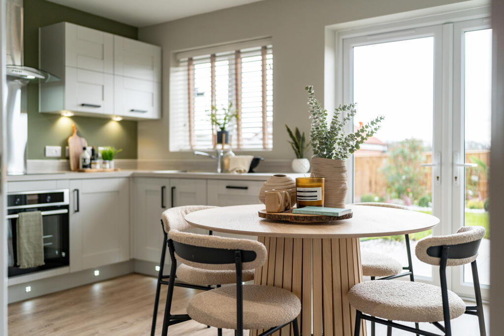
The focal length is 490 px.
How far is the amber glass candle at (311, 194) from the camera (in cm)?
230.0
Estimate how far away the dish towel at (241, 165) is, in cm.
402.2
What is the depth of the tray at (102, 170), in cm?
443.2
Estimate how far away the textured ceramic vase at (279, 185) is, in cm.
221.0
